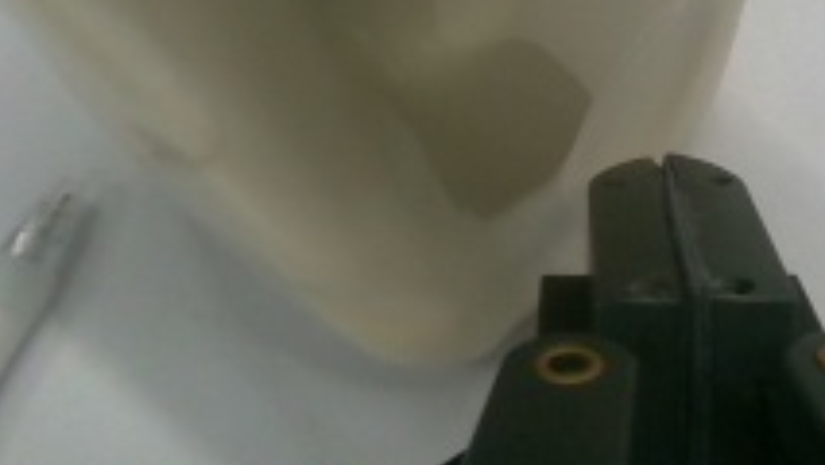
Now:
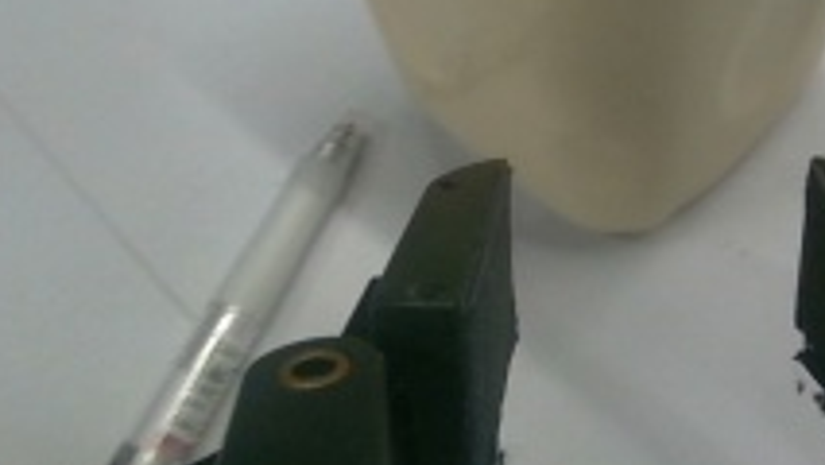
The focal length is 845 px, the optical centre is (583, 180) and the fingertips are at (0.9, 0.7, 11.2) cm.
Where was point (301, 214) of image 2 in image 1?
out of view
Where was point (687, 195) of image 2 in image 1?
[524, 310]
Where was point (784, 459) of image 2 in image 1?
out of view
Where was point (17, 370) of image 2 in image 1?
out of view
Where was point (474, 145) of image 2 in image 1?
[224, 235]
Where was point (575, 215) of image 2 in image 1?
[365, 343]
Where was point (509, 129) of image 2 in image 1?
[246, 232]
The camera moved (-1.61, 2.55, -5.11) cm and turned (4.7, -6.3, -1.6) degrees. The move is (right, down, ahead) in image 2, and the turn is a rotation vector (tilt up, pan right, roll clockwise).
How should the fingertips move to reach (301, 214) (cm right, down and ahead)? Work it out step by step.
Same point in image 1: out of view, so can't triangulate
Depth ≈ 19.0 cm
Right of the camera = (x - centre x) × depth / focal length = (301 - 583) × 19.0 / 845 = -6.3 cm
Down from the camera = (y - centre y) × depth / focal length = (214 - 180) × 19.0 / 845 = 0.8 cm
From the fingertips = (right, down, depth) - fingertips = (-6.3, 0.8, 19.0) - (0.9, 0.7, 11.2) = (-7.2, 0.1, 7.8) cm
Between the fingers? no
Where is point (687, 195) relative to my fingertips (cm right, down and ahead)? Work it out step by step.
Same point in image 1: (524, 310)
Lens distortion: small
With the camera's turn undone = (524, 310) rotated by (-4.7, 6.3, 1.6) degrees = (612, 381)
Shift in y = 381 - 195 = 186 px
Pixels from centre = 381 - 180 = 201 px
Depth = (focal length × move down - pixels from centre × move ahead) / shift = (845 × 2.55 - 201 × (-5.11)) / 186 = (2154.75 - (-1027.11)) / 186 = 3181.86 / 186 = 17.1 cm
Right of the camera = (x - centre x) × depth / focal length = (687 - 583) × 17.1 / 845 = 2.1 cm
Down from the camera = (y - centre y) × depth / focal length = (195 - 180) × 17.1 / 845 = 0.3 cm
From the fingertips = (right, down, depth) - fingertips = (2.1, 0.3, 17.1) - (0.9, 0.7, 11.2) = (1.2, -0.4, 5.9) cm
Between the fingers? no
